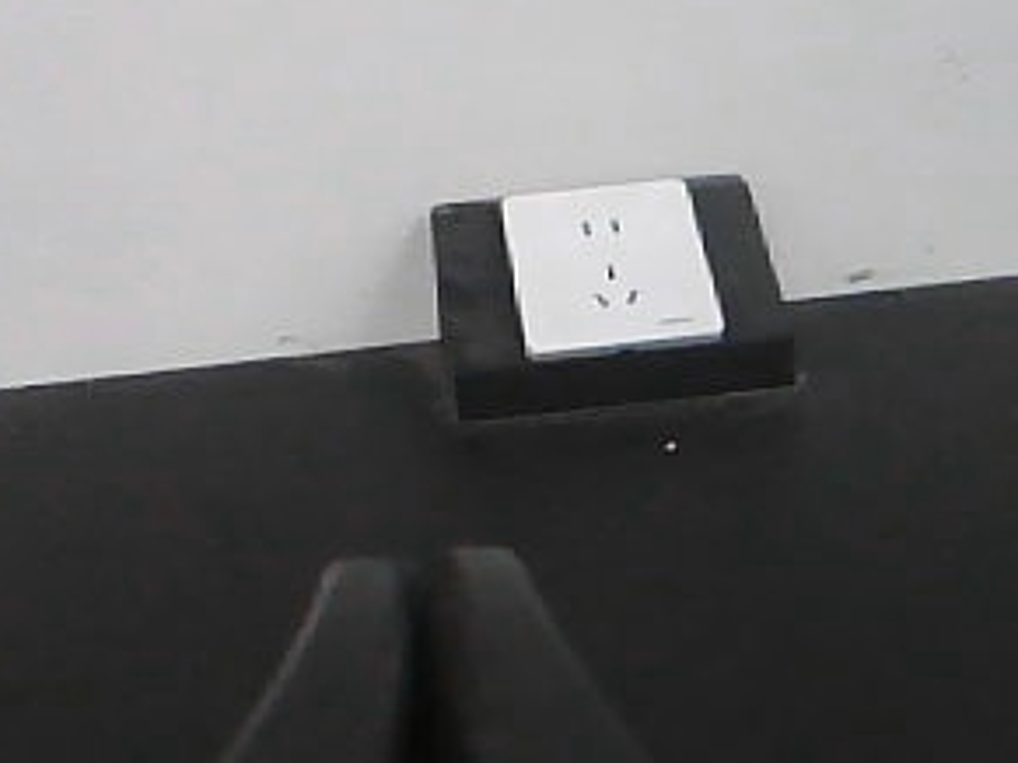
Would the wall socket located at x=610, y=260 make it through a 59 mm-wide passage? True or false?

false

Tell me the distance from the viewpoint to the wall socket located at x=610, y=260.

762 mm

